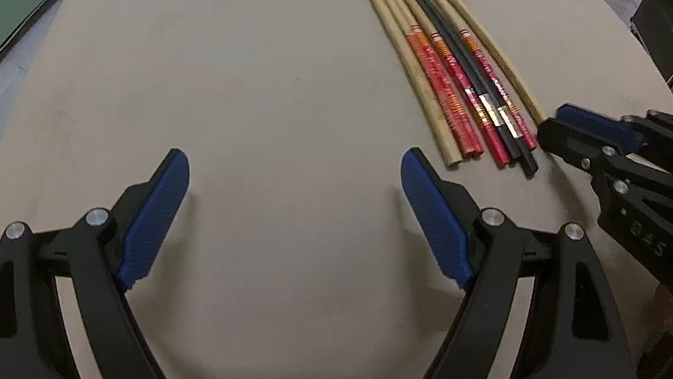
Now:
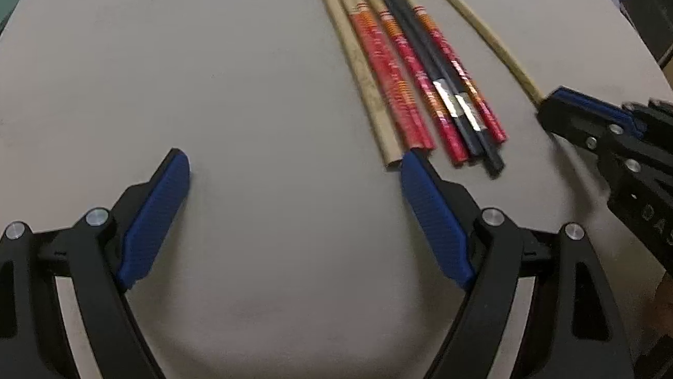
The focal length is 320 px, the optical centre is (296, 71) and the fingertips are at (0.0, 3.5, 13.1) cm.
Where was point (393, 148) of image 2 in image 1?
[454, 152]
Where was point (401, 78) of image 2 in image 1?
[453, 92]
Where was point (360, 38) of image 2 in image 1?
[417, 56]
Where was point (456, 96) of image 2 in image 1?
[498, 108]
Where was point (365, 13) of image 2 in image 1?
[419, 34]
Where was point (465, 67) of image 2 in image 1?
[502, 84]
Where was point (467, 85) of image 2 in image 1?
[505, 99]
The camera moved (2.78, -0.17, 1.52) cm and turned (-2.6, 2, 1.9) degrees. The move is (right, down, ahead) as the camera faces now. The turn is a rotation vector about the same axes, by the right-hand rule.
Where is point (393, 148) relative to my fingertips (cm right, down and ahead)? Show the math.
Match in image 1: (454, 152)
Lens distortion: too large to triangulate
Estimated depth ~ 11.1 cm
Right of the camera ~ 3.6 cm
Down from the camera ~ 2.8 cm
From the fingertips = (right, down, depth) - fingertips = (3.6, 2.8, 11.1) - (0.0, 3.5, 13.1) = (3.6, -0.7, -2.0) cm
Between the fingers? maybe
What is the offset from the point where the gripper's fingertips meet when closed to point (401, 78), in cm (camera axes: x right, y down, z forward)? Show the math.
Match in image 1: (453, 92)
Lens distortion: too large to triangulate
Estimated depth ~ 12.9 cm
Right of the camera ~ 4.4 cm
Down from the camera ~ 0.3 cm
From the fingertips = (right, down, depth) - fingertips = (4.4, 0.3, 12.9) - (0.0, 3.5, 13.1) = (4.4, -3.2, -0.2) cm
Between the fingers? no
